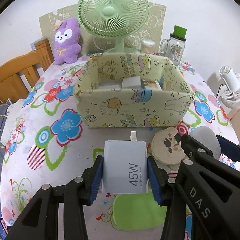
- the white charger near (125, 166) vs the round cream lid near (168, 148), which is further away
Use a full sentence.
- Between the round cream lid near (168, 148) and the white charger near (125, 166), the one that lies farther from the camera is the round cream lid.
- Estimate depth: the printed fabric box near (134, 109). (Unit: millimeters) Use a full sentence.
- The printed fabric box near (134, 109) appears at a camera distance of 178 millimeters.
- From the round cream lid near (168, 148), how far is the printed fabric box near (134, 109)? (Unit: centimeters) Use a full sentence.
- The real-world distance between the round cream lid near (168, 148) and the printed fabric box near (134, 109) is approximately 10.2 centimeters.
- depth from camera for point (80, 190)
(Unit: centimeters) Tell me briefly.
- Point (80, 190) has a depth from the camera of 6.3 centimeters.
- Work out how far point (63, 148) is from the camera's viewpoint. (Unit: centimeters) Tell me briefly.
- The distance between the lens and point (63, 148) is 20.7 centimeters.
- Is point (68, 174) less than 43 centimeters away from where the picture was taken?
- Yes
